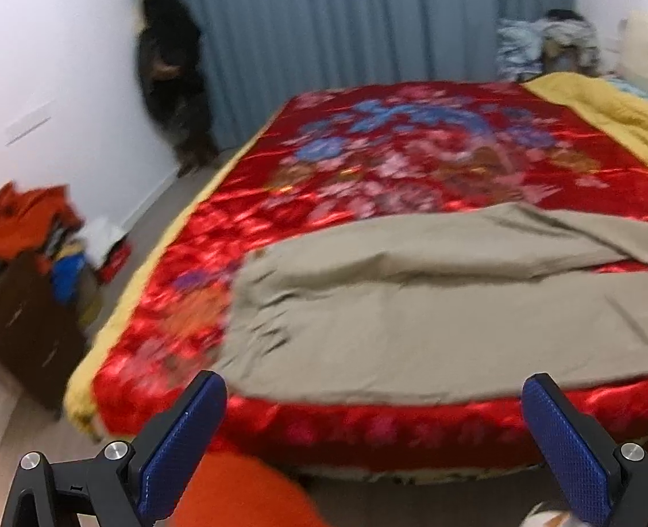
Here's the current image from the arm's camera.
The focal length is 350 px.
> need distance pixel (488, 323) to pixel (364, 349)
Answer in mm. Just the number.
166
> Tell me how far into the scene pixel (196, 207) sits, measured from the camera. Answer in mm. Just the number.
913
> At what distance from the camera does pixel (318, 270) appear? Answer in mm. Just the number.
530
